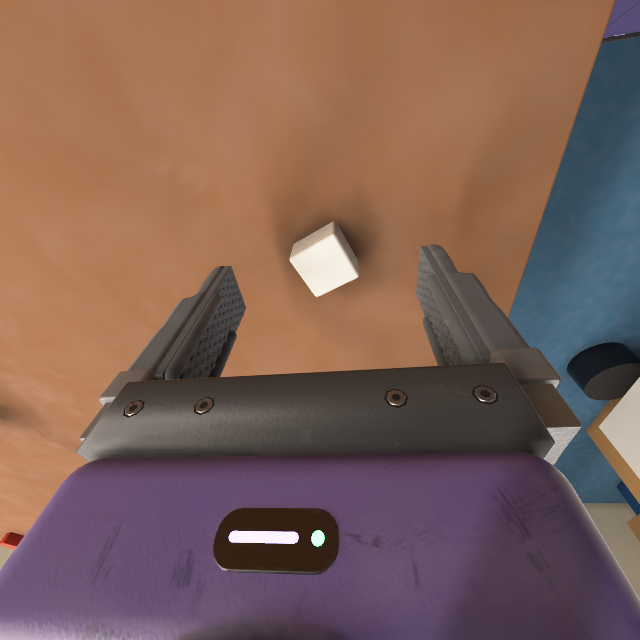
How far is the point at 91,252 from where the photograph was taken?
18.7cm

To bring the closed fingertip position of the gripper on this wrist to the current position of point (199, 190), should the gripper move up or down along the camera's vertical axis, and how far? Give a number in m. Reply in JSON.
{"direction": "up", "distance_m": 0.051}

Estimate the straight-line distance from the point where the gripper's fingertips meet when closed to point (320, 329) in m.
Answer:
0.07

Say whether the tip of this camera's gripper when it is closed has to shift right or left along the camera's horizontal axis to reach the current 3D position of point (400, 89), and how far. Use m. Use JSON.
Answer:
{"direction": "right", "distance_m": 0.033}

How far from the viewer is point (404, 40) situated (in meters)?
0.12

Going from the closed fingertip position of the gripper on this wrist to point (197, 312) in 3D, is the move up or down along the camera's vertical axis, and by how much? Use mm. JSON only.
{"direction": "down", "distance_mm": 18}

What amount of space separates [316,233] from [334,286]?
0.03 m

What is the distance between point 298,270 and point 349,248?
0.03m

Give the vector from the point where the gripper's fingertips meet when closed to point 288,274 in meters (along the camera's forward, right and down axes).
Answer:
(0.037, -0.024, -0.009)

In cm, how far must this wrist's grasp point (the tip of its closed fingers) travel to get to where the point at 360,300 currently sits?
5.4

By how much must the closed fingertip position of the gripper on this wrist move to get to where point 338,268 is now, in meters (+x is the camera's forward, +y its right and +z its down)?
(0.008, 0.008, -0.008)

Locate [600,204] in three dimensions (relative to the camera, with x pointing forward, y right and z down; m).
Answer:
(0.957, 0.939, -0.387)

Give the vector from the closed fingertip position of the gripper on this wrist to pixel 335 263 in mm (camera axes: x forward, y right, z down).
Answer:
(7, 6, -10)

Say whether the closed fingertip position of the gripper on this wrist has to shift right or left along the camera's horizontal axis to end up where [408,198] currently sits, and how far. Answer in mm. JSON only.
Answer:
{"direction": "right", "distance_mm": 46}

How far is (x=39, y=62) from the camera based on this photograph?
129 mm

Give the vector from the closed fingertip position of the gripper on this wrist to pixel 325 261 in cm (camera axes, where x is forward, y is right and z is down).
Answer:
(0.6, 0.0, -1.1)

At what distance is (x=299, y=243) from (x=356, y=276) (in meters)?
0.04

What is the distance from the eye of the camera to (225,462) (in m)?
0.06

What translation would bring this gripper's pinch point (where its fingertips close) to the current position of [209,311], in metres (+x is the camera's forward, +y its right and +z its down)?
(-0.033, -0.049, 0.018)

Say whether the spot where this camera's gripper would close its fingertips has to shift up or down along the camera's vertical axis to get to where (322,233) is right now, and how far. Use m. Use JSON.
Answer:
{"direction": "up", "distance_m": 0.027}
